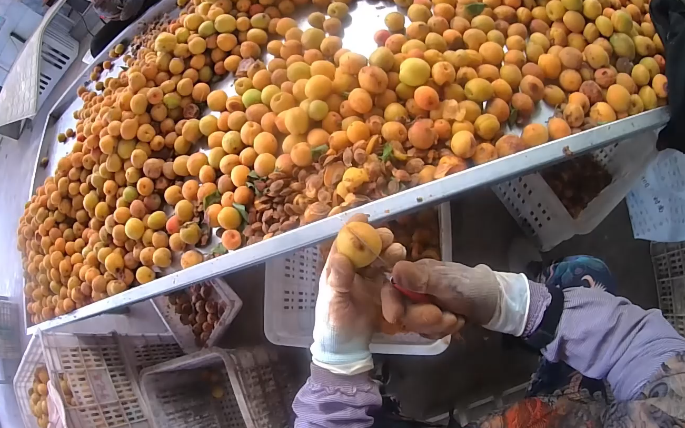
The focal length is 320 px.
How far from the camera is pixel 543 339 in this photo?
27.8cm

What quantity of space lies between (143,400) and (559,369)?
95.0 cm

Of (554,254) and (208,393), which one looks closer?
(554,254)

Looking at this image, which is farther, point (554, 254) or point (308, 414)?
point (554, 254)

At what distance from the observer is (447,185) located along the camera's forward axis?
39.2 cm

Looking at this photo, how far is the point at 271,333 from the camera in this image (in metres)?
0.600

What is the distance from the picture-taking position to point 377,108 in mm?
486

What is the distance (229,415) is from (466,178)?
0.992 m

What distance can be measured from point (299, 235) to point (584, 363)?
15.56 inches

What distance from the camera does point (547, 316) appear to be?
0.891 ft

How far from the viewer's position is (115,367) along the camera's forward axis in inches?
25.91

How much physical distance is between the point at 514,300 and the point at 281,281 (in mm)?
491

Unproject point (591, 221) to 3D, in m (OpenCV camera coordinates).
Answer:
(0.475, 0.006, 0.479)

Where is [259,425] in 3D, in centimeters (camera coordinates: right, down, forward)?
(-18.4, 47.7, 59.9)

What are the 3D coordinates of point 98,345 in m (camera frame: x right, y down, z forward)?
(-0.687, 0.363, 0.661)

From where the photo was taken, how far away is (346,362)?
0.313m

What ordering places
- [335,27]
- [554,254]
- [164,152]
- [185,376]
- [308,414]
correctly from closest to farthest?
[308,414], [335,27], [164,152], [554,254], [185,376]

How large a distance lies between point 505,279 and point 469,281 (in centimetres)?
4.9

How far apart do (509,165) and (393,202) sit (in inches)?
6.39

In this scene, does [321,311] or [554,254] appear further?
[554,254]

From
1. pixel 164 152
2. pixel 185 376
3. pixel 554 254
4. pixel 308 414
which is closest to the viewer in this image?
pixel 308 414

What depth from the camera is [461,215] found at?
0.784m

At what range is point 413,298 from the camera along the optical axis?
0.298 metres
